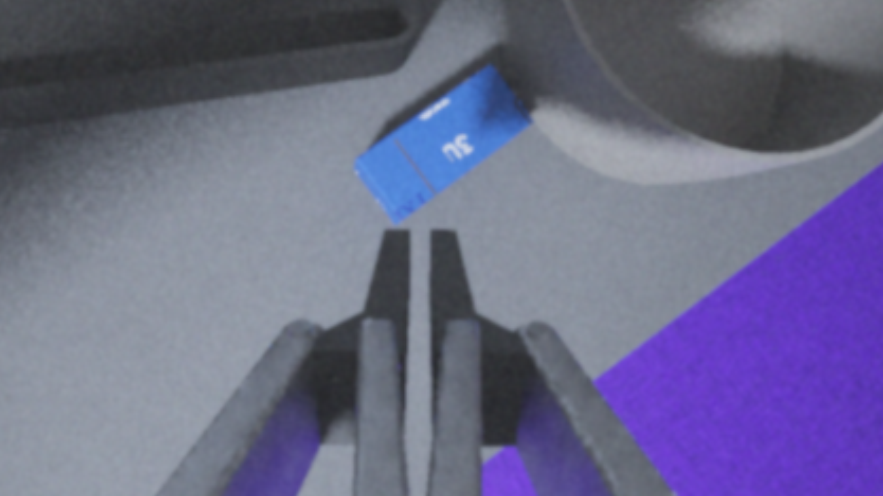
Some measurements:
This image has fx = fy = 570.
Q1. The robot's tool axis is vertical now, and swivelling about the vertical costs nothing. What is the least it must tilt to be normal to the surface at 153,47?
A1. 0°.

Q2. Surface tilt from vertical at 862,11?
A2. 2°.

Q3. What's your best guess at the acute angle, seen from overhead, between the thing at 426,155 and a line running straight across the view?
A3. 37°.

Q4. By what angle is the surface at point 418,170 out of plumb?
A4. 90°.

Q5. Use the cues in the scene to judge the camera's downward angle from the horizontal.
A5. 79°.

